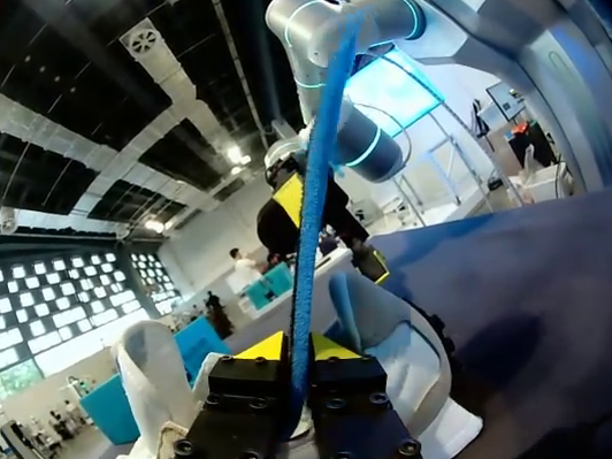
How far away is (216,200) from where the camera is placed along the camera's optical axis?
6.788 meters

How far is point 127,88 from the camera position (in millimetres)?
2884

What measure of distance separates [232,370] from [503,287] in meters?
0.232

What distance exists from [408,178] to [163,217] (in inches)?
266.73

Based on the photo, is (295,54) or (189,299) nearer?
(295,54)

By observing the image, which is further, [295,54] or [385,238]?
[385,238]

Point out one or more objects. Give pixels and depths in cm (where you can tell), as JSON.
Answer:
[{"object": "sneaker", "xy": [394, 345], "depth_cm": 9.5}, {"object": "insole", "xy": [306, 224]}]

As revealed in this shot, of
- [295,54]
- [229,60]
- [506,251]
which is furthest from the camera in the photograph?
[229,60]

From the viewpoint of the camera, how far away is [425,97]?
164.1 cm

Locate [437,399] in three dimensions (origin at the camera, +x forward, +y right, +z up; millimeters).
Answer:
(82, 64, -80)

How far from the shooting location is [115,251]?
20.181ft

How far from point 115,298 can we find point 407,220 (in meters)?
7.799

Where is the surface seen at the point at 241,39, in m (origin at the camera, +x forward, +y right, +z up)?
(3.446, -1.180, 3.613)

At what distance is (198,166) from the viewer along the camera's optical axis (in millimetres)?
6251

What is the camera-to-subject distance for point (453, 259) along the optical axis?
0.986 ft

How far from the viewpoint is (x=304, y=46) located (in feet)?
1.109

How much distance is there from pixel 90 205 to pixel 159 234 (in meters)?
2.738

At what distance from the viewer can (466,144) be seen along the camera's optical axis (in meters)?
2.591
